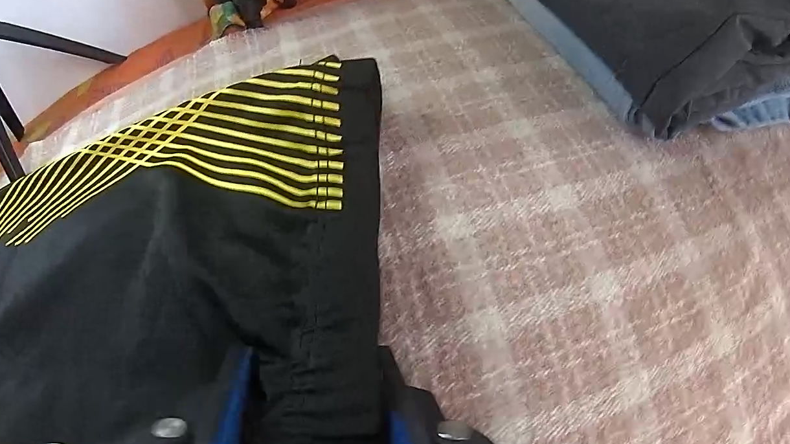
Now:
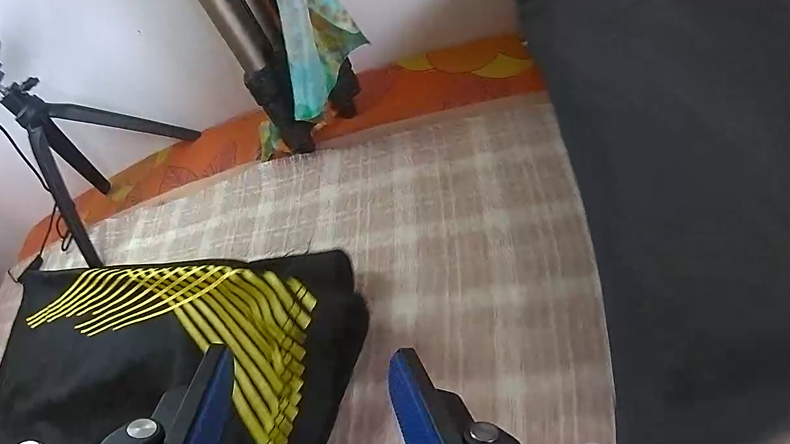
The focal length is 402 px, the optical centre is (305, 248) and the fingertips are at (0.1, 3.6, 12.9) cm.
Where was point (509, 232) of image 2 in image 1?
[468, 41]
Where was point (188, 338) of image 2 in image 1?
[172, 172]
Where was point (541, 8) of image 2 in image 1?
out of view
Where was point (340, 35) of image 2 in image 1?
out of view
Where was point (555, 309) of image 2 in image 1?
[528, 79]
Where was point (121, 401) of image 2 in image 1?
[74, 285]
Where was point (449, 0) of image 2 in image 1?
out of view
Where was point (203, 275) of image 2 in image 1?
[183, 112]
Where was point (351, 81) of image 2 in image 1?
out of view
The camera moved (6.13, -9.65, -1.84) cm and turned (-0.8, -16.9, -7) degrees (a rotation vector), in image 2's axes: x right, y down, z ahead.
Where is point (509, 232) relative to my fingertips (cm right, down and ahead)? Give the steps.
In image 1: (468, 41)
Lens distortion: too large to triangulate
Depth by eye ≈ 17.2 cm
Right of the camera ≈ 9.7 cm
Down from the camera ≈ -0.7 cm
From the fingertips = (right, down, depth) - fingertips = (9.7, -0.7, 17.2) - (0.1, 3.6, 12.9) = (9.6, -4.3, 4.3) cm
Between the fingers? no
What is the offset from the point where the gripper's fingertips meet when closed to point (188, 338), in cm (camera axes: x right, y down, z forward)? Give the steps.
In image 1: (172, 172)
Lens distortion: small
Without the rotation = (172, 172) rotated by (0.8, 16.9, 7) degrees = (305, 162)
Shift in y = 162 - 338 = -176 px
Pixels from centre = 162 - 248 = -86 px
Depth = (focal length · move down - pixels from centre · move ahead) / shift = (402 · (-9.65) - (-86) · (-1.84)) / (-176) = (-3879.3 - 158.24) / (-176) = -4037.54 / (-176) = 22.9 cm
Right of the camera ≈ -7.0 cm
Down from the camera ≈ 5.4 cm
From the fingertips = (right, down, depth) - fingertips = (-7.0, 5.4, 22.9) - (0.1, 3.6, 12.9) = (-7.1, 1.8, 10.0) cm
Between the fingers? no
